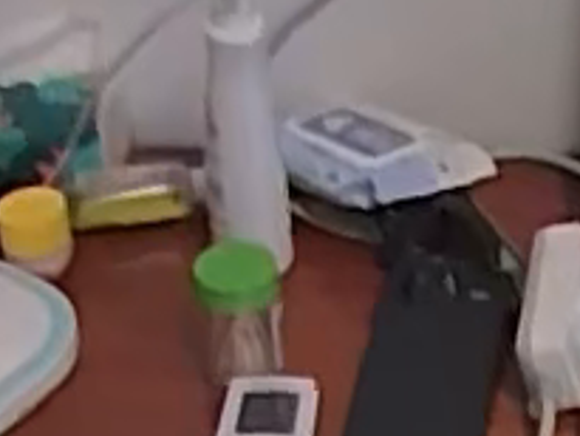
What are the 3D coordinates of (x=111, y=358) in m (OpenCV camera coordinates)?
(-0.105, 0.083, 0.962)

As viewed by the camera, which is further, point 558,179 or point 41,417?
point 558,179

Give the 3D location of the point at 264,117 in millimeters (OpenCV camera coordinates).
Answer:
(-16, -62, 998)

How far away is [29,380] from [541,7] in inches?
17.28

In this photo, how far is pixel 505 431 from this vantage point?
0.891 meters

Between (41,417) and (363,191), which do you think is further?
(363,191)

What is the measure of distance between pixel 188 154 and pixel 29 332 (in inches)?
7.82

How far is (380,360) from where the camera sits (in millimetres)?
955

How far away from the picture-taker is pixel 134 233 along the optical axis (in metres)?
1.060

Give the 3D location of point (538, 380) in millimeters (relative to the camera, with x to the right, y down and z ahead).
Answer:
(136, 89, 890)

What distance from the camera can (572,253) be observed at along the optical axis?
93.8 cm

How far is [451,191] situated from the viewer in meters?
1.020

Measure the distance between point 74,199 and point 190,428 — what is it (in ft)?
0.775

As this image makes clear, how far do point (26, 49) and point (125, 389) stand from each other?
30.4 cm

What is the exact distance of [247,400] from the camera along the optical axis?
36.42 inches

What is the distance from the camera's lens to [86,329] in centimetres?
99.3

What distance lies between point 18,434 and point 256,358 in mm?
140

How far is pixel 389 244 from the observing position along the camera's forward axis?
3.331 ft

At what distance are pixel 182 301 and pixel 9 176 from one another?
0.608 ft

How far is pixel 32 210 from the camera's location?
1.029 meters
